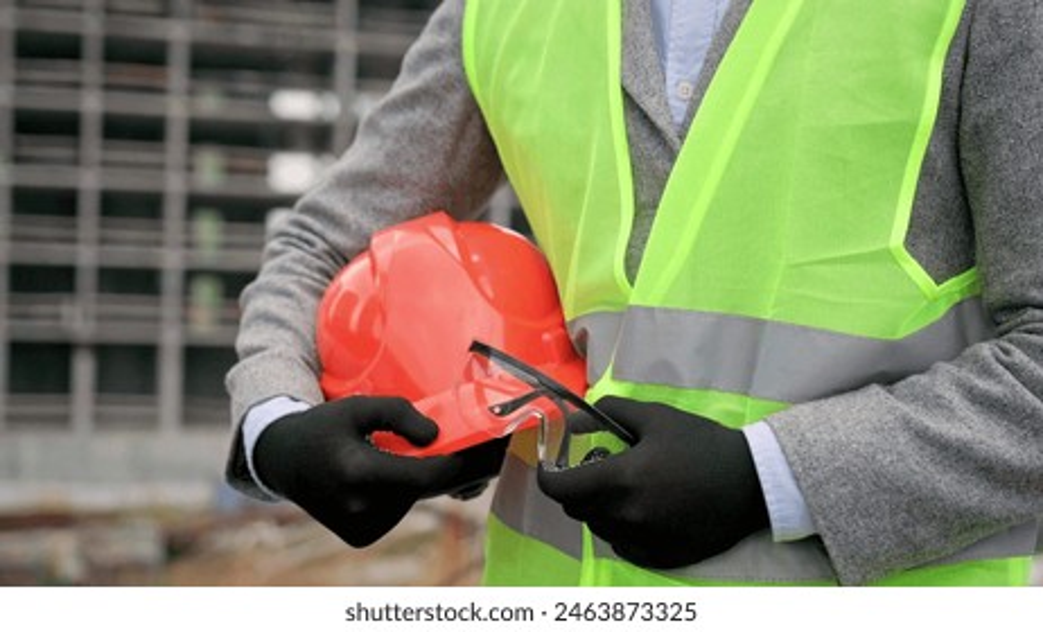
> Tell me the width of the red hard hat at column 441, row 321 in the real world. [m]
Roughly 0.21 meters.
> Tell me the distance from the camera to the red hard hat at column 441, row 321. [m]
Its depth is about 1.97 meters.
